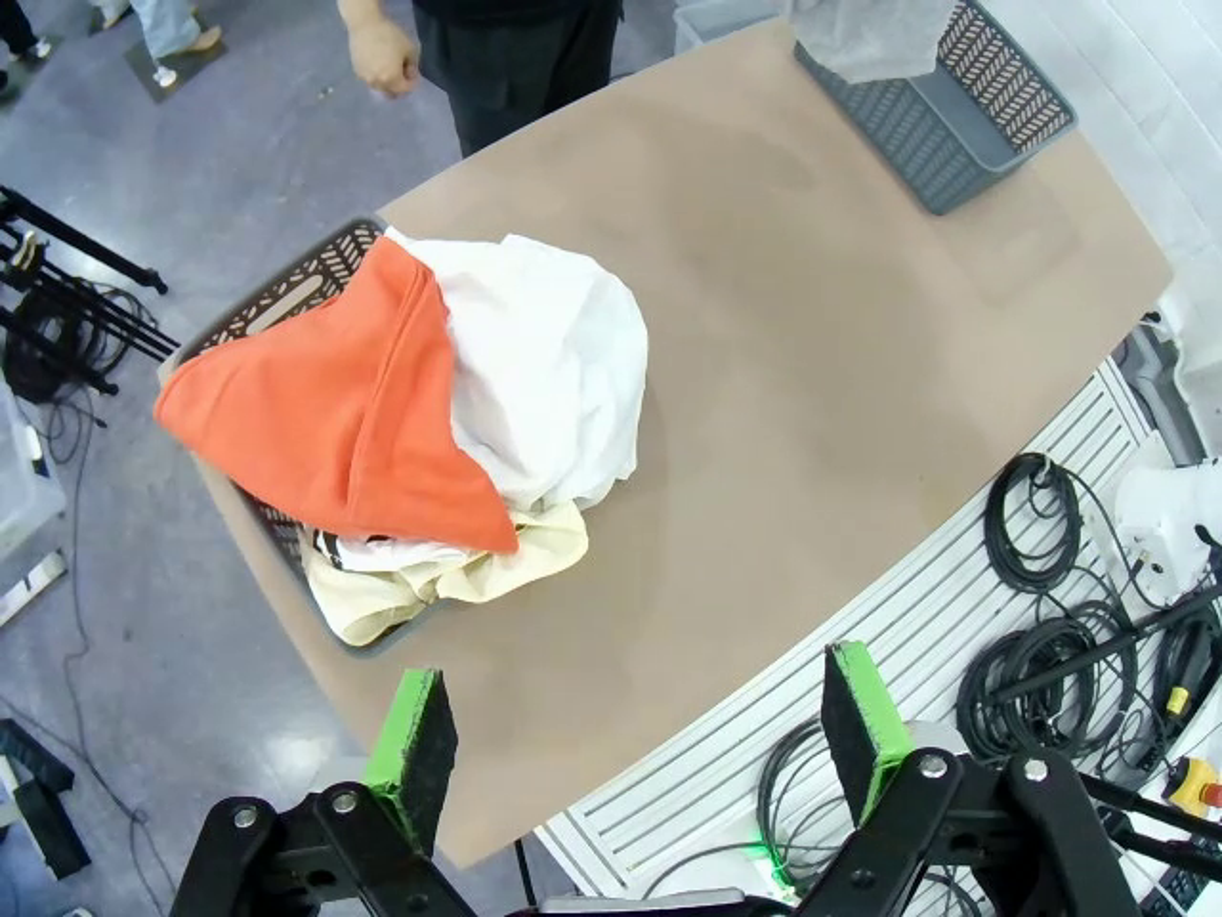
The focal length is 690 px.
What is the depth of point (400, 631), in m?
0.497
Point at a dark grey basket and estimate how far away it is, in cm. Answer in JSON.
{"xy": [957, 157], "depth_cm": 60.7}
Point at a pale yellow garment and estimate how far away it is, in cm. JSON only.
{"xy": [363, 602], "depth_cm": 46.7}
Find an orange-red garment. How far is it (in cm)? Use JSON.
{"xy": [319, 411], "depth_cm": 44.4}
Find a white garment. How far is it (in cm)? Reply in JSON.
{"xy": [548, 339], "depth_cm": 49.7}
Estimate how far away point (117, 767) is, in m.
1.318
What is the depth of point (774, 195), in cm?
69.4
